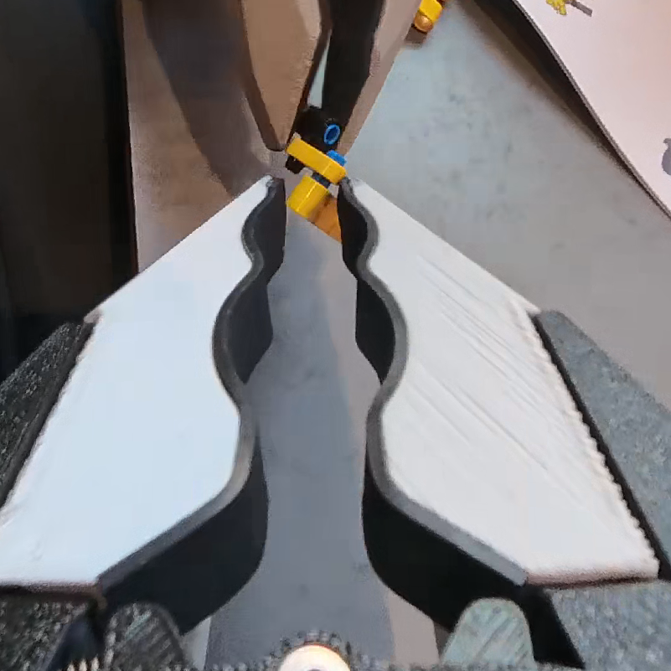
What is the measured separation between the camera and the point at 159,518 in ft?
0.232

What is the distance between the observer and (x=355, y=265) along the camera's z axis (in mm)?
130

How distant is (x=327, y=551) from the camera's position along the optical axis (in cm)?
17.3

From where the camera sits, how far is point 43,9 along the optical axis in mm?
265

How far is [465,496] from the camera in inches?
2.92

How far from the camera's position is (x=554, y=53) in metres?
0.224

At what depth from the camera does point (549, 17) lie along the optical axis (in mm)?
225

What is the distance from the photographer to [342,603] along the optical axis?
0.170 m

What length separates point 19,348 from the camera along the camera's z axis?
248 mm
